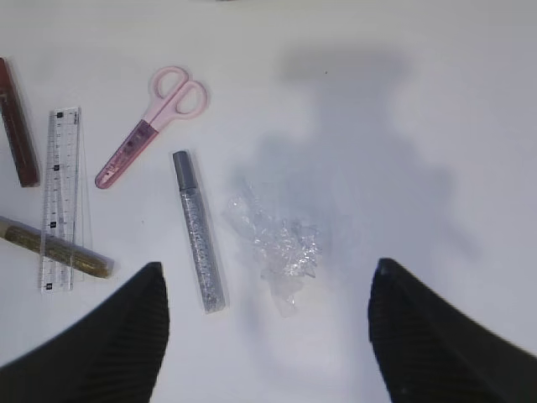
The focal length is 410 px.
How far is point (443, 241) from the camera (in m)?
0.302
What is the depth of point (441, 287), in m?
0.298
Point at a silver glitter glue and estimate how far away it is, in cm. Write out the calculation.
Location: (213, 298)
Endpoints: (179, 151), (216, 311)
Span in pixels = sqrt((216 - 179)^2 + (311 - 151)^2) = 164 px
True span: about 13.0 cm
Distance from the camera = focal length * true span / span in pixels = 410 * 13.0 / 164 = 32.5 cm
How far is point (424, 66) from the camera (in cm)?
32.4
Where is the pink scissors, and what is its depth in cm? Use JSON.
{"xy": [164, 108], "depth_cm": 34.9}
